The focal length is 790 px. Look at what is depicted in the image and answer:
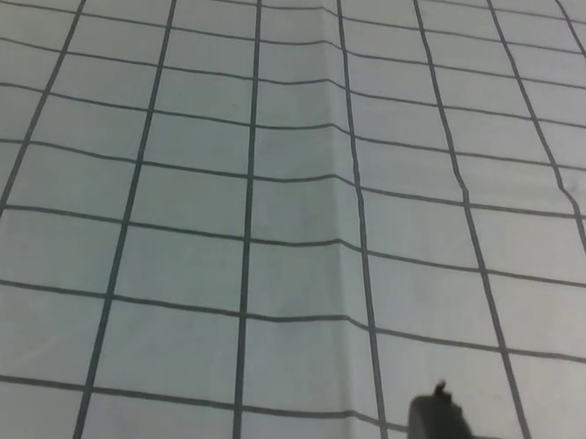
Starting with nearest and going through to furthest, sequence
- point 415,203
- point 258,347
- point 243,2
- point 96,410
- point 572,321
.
point 96,410 → point 258,347 → point 572,321 → point 415,203 → point 243,2

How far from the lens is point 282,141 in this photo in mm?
366

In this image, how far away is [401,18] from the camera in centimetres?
47.9

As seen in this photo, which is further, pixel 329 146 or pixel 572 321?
pixel 329 146

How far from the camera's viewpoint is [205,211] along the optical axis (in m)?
0.321

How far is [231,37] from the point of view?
0.430 m

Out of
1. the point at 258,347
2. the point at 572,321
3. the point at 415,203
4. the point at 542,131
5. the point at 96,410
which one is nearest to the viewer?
the point at 96,410

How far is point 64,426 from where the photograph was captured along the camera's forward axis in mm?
235

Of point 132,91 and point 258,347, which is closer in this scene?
point 258,347

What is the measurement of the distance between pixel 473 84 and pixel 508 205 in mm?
99

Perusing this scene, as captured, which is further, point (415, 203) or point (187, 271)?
point (415, 203)

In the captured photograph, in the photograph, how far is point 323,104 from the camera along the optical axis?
394 mm

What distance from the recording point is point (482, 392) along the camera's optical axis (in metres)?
0.277

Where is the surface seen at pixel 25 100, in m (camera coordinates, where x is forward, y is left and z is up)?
(0.356, 0.122, 0.055)

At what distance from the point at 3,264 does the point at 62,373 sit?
0.055m

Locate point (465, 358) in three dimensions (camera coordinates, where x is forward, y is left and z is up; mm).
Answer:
(287, -61, -49)

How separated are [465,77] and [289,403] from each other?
243mm

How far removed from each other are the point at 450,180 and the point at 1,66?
0.710 ft

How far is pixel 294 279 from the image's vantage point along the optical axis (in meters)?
0.301

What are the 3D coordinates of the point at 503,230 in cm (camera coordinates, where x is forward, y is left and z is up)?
(34.5, -8.8, -0.5)

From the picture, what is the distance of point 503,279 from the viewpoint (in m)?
0.322

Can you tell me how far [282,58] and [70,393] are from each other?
23.5cm

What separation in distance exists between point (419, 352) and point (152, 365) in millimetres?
95
